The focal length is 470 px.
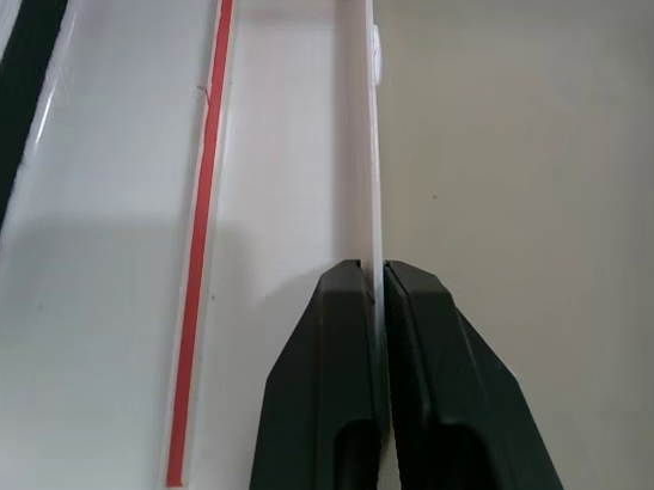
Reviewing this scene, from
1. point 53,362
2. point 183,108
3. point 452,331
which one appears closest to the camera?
point 452,331

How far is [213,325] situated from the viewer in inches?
3.94

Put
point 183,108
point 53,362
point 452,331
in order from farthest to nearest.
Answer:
1. point 183,108
2. point 53,362
3. point 452,331

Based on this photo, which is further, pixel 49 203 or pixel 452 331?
pixel 49 203

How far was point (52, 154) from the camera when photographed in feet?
0.35

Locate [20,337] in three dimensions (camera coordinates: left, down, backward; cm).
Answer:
(6.1, 1.8, -9.4)

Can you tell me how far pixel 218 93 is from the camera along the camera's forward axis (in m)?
0.12

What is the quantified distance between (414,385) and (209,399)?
4.6 cm

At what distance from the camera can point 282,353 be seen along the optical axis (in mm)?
68

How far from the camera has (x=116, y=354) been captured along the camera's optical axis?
94 millimetres

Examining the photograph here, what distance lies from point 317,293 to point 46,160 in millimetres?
74

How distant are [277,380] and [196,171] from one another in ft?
0.21

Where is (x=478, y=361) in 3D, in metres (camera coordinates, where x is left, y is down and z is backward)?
(-0.022, 0.017, -0.069)

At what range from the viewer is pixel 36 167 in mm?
107

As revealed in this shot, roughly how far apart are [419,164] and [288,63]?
0.05 meters

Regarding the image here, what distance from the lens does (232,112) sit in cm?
12.3

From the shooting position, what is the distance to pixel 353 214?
4.46 inches

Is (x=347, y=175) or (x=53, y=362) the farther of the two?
(x=347, y=175)

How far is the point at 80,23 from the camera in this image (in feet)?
0.40

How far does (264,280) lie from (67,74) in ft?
0.23

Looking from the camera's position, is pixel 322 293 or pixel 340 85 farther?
pixel 340 85

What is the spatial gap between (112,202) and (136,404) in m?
0.04

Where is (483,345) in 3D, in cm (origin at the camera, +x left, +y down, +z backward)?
(-2.4, 1.6, -7.3)
